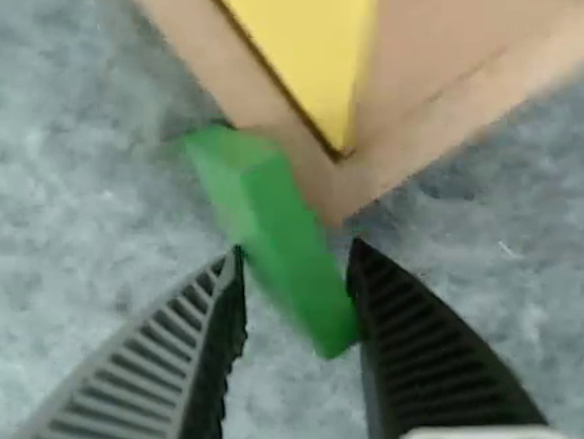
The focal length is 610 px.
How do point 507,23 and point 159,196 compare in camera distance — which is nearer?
point 507,23

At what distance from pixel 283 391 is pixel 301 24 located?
0.272 ft

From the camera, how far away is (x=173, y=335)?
101mm

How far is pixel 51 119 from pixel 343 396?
8.8cm

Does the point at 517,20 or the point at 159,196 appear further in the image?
the point at 159,196

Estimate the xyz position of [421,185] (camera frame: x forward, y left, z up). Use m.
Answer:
(0.123, -0.026, 0.007)

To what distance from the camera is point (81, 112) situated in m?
0.12

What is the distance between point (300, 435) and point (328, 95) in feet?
0.27

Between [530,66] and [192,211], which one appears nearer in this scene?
[530,66]

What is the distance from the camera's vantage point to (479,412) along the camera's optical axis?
0.271ft

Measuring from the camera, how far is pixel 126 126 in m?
0.12

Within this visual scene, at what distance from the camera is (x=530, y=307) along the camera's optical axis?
5.25 inches

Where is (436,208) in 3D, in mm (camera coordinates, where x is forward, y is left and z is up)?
(125, -30, 2)

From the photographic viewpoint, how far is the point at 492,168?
12.2 cm

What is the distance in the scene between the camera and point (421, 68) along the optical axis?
10.7 centimetres

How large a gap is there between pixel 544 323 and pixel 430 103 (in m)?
0.06

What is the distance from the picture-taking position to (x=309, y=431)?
148 millimetres

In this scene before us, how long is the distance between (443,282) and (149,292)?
0.210 feet

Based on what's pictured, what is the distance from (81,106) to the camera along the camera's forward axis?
0.391 ft

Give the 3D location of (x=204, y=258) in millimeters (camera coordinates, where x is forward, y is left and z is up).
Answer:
(131, 19, -8)
